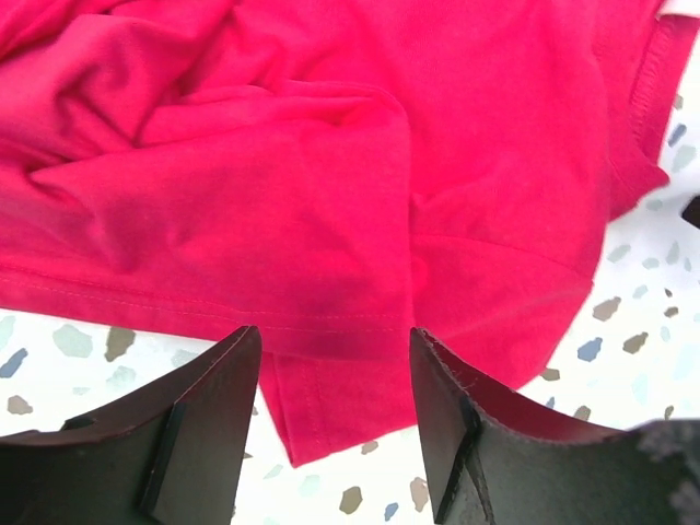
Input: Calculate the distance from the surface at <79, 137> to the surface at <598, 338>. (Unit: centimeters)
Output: 28.3 cm
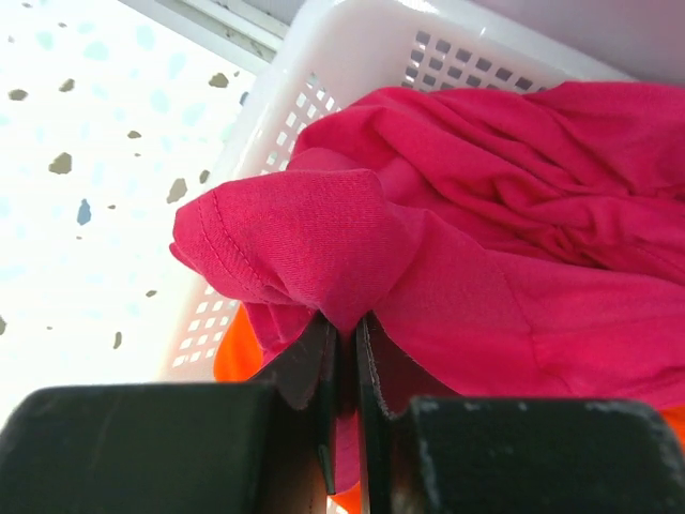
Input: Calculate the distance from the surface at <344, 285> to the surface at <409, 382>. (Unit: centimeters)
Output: 4.6 cm
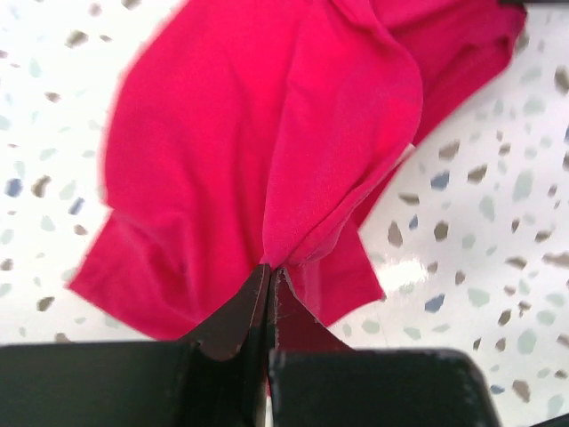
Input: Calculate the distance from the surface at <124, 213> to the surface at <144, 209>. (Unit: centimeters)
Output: 1.7 cm
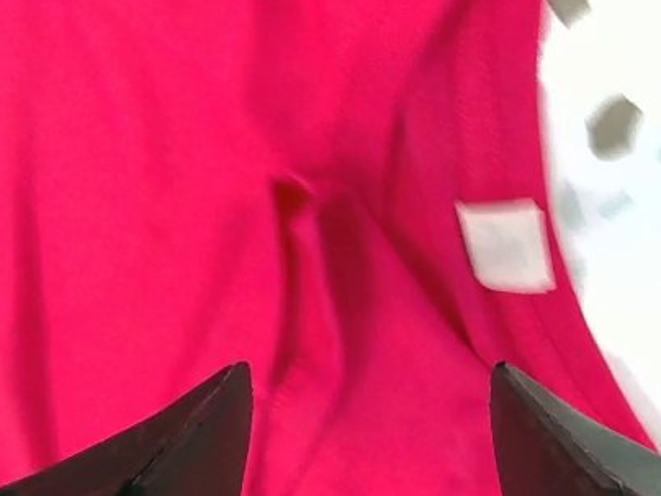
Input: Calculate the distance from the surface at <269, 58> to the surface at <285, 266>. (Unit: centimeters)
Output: 6.8 cm
